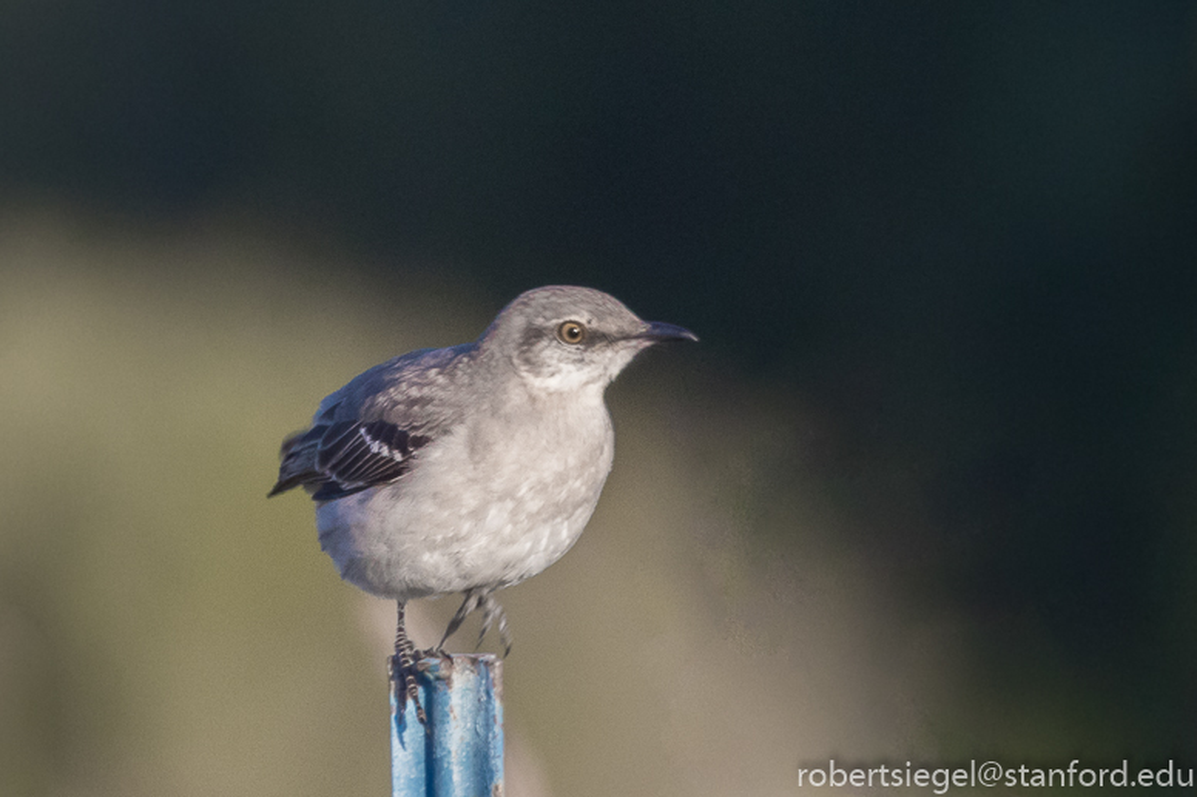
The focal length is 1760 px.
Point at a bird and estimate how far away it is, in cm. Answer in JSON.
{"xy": [469, 458], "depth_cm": 42.5}
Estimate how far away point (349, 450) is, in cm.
46.2
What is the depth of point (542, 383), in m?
0.432
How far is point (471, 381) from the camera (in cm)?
44.6
